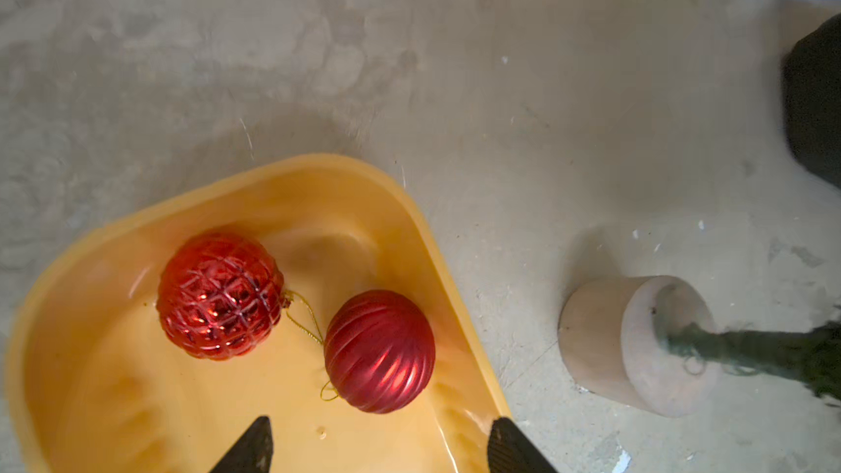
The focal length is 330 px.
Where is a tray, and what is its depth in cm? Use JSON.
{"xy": [128, 415], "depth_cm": 15.6}
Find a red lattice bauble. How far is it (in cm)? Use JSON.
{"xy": [220, 303], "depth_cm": 14.3}
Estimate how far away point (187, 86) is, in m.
0.200
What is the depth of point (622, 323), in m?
0.189
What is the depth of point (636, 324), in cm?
19.0
